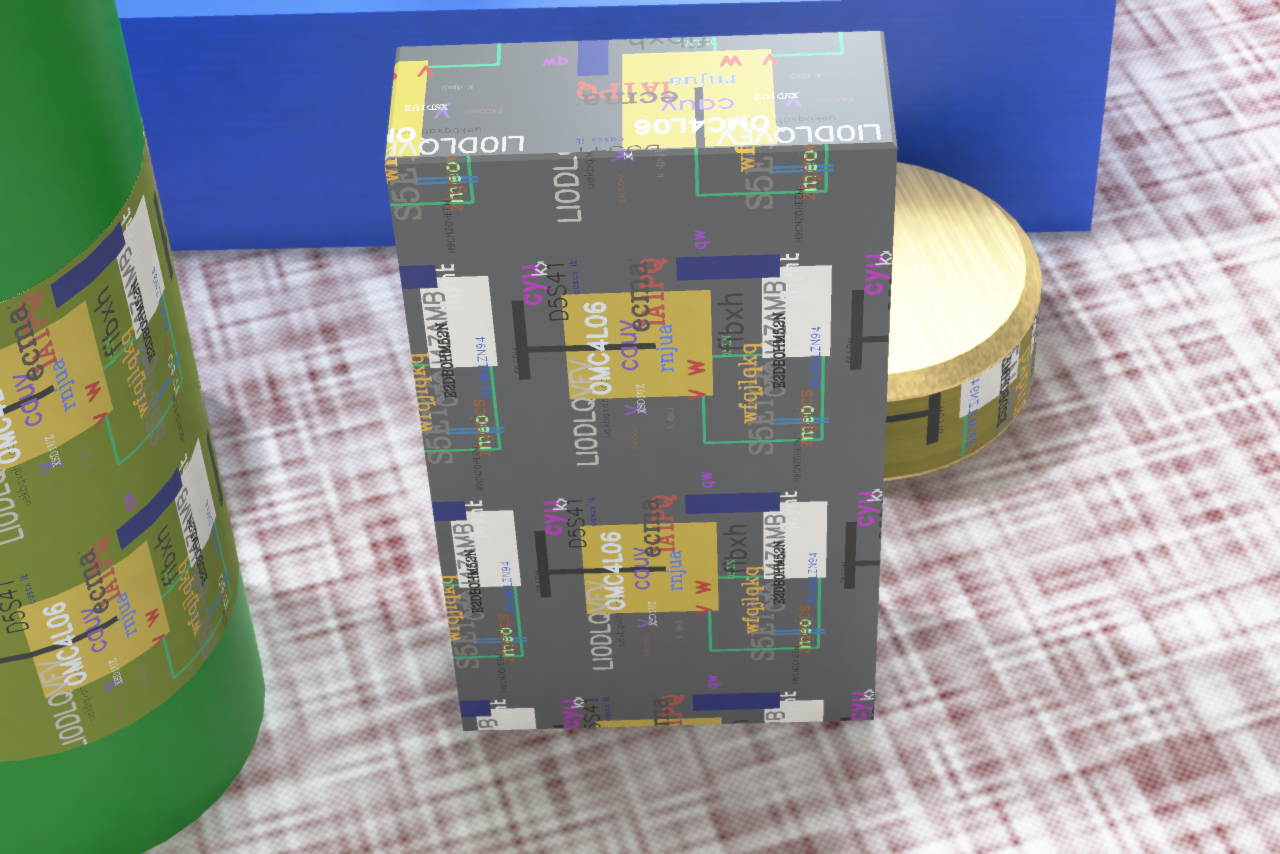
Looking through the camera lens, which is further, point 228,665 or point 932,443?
point 932,443

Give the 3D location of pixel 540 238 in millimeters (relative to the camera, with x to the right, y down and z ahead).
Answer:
(-18, -34, 464)

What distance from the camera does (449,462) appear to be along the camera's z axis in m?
0.505

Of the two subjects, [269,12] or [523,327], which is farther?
[269,12]

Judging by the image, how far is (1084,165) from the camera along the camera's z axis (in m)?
0.659

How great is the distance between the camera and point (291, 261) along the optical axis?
678 mm

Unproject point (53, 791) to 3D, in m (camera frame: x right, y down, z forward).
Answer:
(-0.118, 0.073, 0.523)

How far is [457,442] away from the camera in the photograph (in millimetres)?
501

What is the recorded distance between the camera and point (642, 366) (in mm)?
487

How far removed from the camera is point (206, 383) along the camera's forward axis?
646mm

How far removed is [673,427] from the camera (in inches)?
19.63

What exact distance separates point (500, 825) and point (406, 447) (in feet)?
0.380

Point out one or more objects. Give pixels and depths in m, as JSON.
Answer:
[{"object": "box", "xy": [651, 369], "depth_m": 0.488}]

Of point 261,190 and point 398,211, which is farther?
point 261,190

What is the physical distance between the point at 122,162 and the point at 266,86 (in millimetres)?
197

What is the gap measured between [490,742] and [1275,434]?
8.03 inches

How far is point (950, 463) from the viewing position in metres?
0.610

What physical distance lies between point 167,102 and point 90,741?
19.5 centimetres
